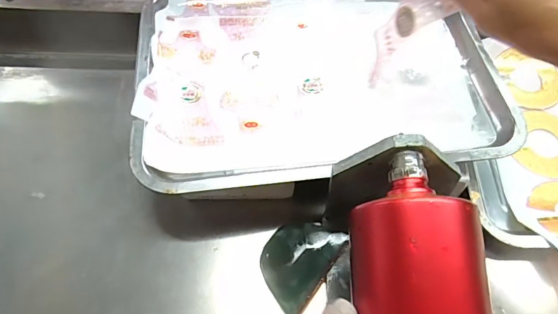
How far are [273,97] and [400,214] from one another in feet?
0.654

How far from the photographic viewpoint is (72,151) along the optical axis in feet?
1.897

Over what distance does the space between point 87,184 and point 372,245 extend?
0.472 meters

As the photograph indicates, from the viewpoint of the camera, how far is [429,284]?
22.4cm

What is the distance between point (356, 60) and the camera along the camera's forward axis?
0.409m

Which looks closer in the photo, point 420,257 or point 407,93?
point 420,257

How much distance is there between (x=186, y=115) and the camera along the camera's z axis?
1.234 ft

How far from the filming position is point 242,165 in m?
0.357

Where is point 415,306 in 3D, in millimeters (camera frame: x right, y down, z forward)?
(77, 84, 222)

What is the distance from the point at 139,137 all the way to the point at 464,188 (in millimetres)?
294

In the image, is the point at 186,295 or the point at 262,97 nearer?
the point at 186,295

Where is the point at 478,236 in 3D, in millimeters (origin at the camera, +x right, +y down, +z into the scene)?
(120, 48, 234)

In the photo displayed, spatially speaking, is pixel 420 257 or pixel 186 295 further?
pixel 186 295

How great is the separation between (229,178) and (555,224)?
0.301 metres

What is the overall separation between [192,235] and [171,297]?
58 millimetres

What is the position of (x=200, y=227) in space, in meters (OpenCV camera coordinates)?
(-0.073, 0.066, 0.385)

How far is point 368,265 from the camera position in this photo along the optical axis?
240mm

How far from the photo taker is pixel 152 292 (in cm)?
34.9

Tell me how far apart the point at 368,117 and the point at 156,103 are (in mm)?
194

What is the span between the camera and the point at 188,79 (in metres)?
0.401

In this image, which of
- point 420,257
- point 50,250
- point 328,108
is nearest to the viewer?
point 420,257

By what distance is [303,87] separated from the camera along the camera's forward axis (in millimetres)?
403

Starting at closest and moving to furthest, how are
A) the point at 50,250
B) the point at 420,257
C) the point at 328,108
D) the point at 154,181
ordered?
1. the point at 420,257
2. the point at 154,181
3. the point at 328,108
4. the point at 50,250
